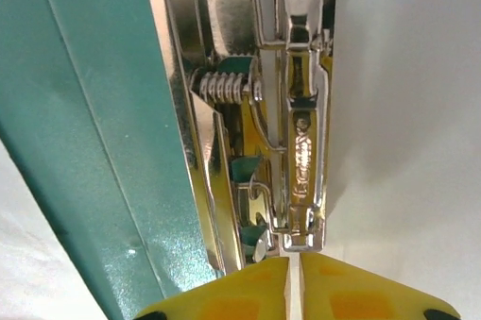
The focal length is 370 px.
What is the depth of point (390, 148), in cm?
8.7
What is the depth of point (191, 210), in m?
0.10
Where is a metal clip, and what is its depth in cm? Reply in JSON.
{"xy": [257, 184], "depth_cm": 8.3}
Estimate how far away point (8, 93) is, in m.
0.08
